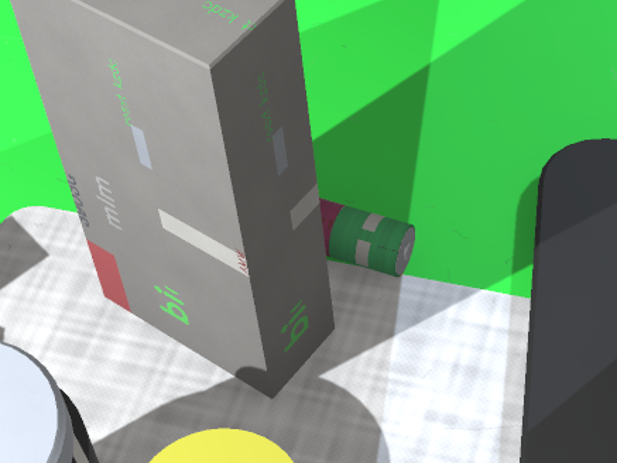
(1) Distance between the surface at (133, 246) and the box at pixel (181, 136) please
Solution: Around 8.8 cm.
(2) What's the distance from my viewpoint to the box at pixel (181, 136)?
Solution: Around 44.2 cm.
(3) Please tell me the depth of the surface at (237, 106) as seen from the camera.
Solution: Around 42.6 cm.
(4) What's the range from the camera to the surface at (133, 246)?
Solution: Around 52.0 cm.
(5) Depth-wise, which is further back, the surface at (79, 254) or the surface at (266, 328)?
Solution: The surface at (79, 254).
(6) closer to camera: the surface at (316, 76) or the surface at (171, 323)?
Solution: The surface at (171, 323).
